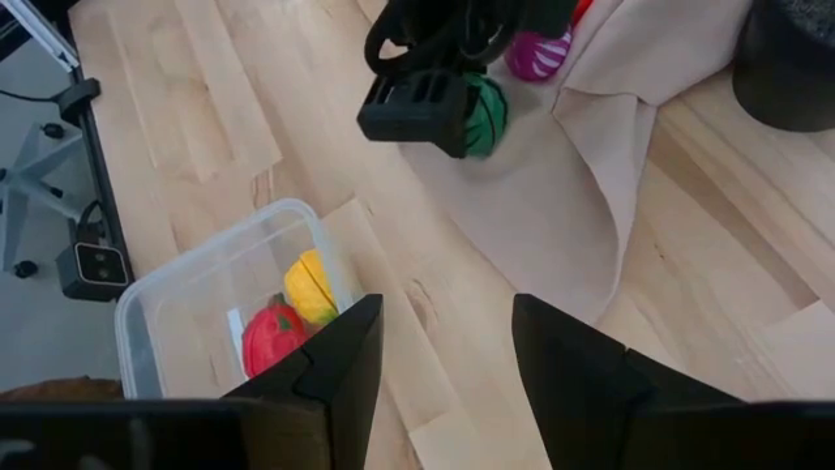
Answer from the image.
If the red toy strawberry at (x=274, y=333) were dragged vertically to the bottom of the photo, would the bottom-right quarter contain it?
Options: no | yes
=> no
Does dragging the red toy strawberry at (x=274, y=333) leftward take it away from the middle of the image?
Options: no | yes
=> yes
